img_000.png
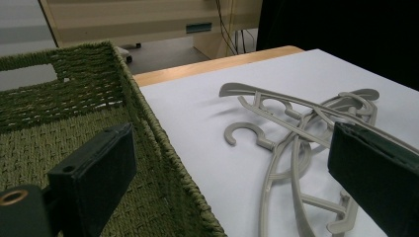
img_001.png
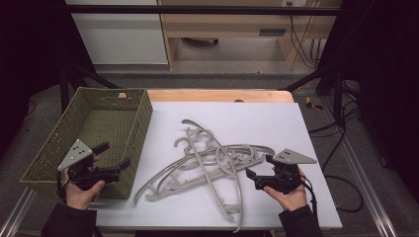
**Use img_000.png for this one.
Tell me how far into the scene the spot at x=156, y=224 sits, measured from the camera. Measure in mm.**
225

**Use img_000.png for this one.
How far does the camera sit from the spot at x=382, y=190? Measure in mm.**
70

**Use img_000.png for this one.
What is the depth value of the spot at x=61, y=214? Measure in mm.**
59

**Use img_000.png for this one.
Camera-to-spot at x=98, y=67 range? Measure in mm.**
333

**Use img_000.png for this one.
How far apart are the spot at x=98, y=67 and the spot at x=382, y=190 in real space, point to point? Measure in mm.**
365

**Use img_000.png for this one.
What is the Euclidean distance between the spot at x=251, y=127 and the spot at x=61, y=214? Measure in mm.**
323

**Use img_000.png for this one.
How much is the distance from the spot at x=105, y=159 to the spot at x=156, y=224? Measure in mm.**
186

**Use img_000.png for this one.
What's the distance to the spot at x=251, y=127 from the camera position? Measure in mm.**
361

